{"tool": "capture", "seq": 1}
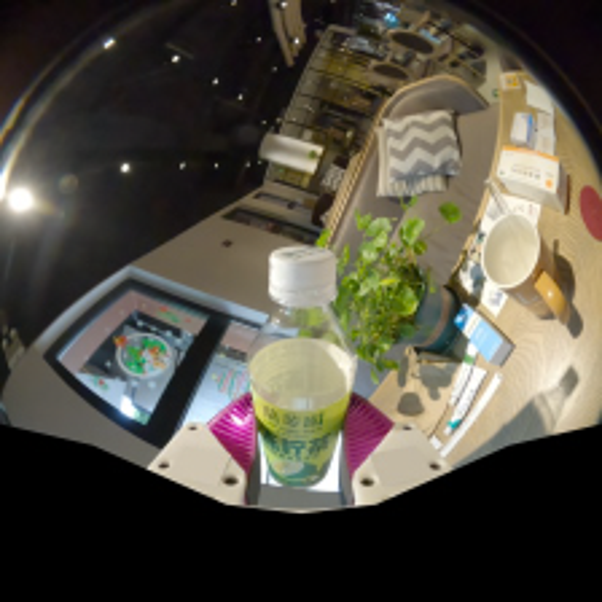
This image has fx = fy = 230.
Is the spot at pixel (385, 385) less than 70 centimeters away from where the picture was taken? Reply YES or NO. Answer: YES.
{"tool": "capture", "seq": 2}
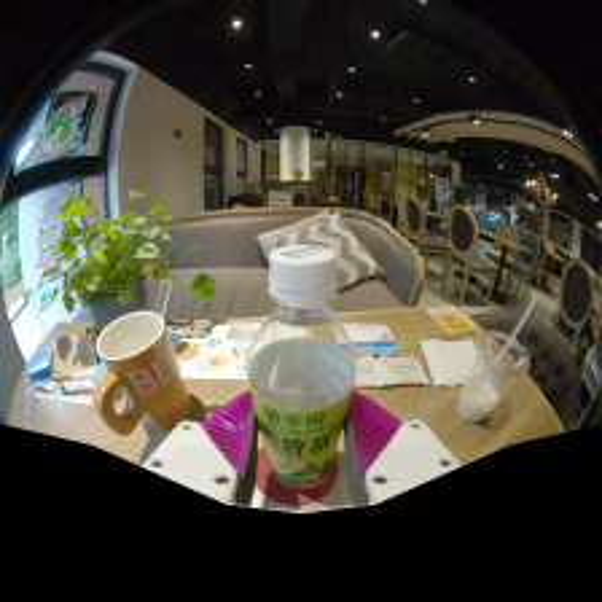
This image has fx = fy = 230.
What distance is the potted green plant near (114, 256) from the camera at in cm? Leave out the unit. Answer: 28.0
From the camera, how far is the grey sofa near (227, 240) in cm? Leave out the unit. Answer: 127.2
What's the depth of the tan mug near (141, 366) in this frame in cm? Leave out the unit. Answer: 17.2
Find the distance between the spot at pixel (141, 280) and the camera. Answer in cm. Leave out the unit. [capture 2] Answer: 35.0
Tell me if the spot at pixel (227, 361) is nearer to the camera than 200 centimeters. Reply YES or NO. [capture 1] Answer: YES.
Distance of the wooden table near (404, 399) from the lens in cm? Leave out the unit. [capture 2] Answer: 28.2
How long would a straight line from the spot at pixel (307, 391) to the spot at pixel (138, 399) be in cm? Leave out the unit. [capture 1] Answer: 128.0
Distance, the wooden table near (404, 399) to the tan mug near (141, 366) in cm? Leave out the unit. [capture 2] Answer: 31.9
